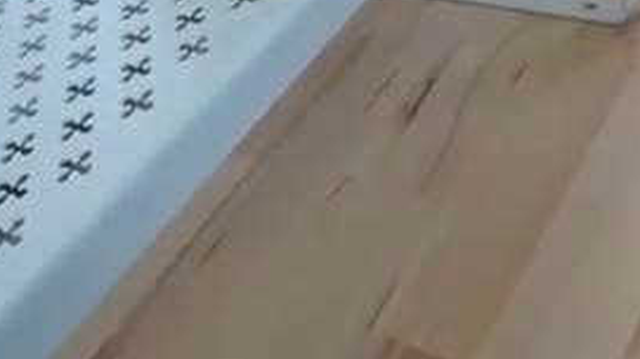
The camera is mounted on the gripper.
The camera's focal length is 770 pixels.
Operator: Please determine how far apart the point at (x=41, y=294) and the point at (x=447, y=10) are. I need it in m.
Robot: Roughly 0.297m
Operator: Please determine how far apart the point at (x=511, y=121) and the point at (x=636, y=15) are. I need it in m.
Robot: Roughly 0.083m
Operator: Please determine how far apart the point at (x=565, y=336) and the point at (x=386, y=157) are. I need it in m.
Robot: Roughly 0.115m
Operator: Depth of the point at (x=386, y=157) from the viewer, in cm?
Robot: Roughly 31.7cm
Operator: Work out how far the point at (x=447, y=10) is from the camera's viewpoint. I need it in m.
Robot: Roughly 0.377m
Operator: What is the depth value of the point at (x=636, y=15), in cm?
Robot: Roughly 33.3cm
